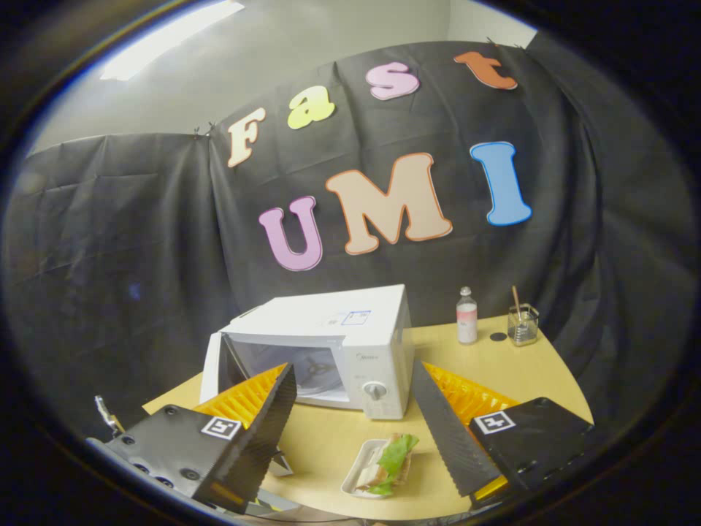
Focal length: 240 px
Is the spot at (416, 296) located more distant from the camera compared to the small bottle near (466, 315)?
yes
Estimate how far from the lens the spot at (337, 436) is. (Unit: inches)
That's 14.0 inches.
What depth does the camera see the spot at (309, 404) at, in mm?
Estimated at 481 millimetres.
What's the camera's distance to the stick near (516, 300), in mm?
Roughly 554 millimetres from the viewpoint.
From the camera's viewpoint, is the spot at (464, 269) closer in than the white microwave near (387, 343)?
no
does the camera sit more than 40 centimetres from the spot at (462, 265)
yes
